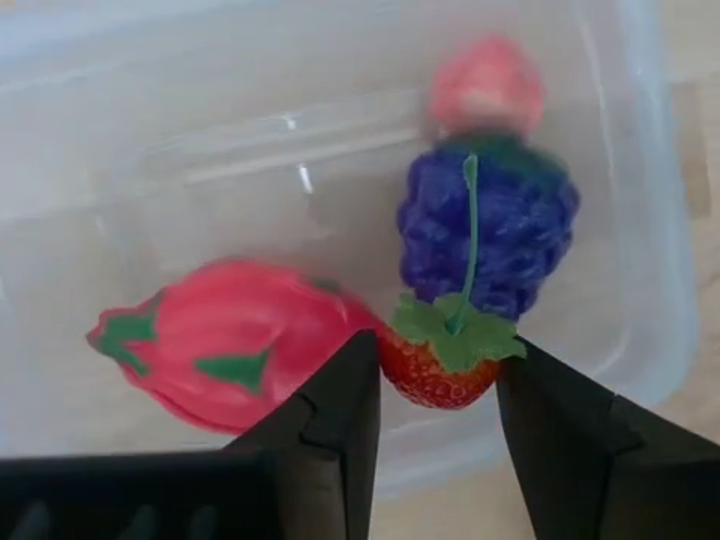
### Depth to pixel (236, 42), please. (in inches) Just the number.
6.1

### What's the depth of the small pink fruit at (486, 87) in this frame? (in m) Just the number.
0.131

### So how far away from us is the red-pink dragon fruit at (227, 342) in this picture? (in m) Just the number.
0.121

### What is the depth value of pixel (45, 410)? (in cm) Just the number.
16.9

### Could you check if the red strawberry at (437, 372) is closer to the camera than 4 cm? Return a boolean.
False

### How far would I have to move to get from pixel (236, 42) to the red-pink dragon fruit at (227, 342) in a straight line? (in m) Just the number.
0.094

